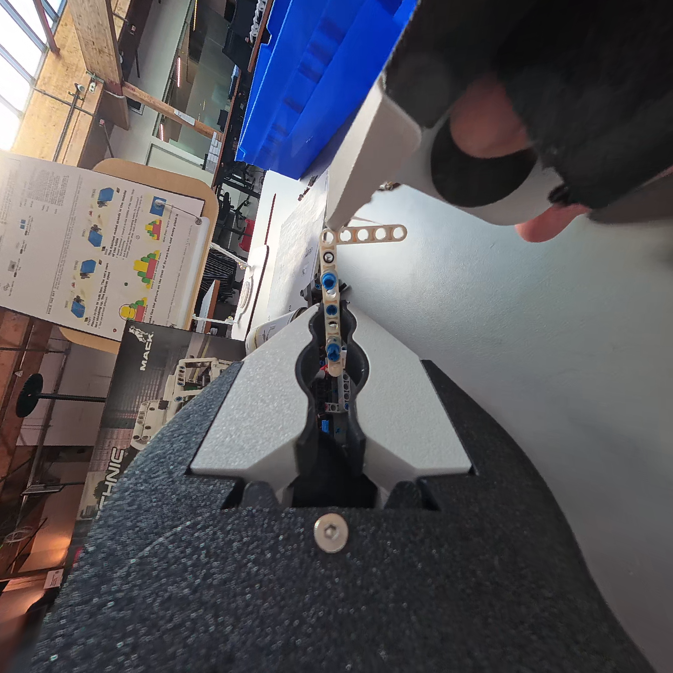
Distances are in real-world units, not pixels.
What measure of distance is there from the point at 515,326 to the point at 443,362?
0.135 feet

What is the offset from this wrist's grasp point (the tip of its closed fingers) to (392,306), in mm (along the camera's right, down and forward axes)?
(41, -7, 54)

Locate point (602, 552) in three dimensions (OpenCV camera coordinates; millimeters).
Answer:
(86, 70, 91)

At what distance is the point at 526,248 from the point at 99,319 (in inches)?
25.31

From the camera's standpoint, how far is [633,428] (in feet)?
0.30

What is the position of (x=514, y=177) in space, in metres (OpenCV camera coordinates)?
(0.049, -0.044, 0.078)

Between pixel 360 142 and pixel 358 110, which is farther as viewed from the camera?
pixel 358 110

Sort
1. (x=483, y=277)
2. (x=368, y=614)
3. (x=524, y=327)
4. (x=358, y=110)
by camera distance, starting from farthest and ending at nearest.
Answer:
(x=358, y=110), (x=483, y=277), (x=524, y=327), (x=368, y=614)

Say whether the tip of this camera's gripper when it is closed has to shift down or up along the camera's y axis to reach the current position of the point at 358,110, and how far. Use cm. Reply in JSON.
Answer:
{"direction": "up", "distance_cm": 25.1}

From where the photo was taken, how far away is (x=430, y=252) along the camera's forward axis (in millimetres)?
184

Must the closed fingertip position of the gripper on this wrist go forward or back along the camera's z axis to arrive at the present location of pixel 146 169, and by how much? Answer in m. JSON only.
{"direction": "forward", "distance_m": 0.356}

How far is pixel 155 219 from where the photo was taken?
504 millimetres

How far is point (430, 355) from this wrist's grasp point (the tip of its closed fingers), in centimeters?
6.3

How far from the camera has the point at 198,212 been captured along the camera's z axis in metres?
0.50

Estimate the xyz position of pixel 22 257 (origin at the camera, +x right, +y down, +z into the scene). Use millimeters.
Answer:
(-582, -146, 523)

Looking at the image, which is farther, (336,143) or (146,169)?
(146,169)

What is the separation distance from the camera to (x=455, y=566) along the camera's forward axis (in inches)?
1.80

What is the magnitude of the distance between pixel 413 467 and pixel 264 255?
0.57m

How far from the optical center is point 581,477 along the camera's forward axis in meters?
0.10

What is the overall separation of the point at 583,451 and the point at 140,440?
1.609 feet

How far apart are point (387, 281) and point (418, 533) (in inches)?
7.32

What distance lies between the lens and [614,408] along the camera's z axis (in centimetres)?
9.6

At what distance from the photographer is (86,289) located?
0.51 meters

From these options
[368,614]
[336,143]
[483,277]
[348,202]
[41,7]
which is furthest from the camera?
[41,7]

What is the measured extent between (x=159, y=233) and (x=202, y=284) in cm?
337.8

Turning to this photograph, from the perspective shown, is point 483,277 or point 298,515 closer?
point 298,515

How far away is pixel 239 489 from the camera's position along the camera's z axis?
61 millimetres
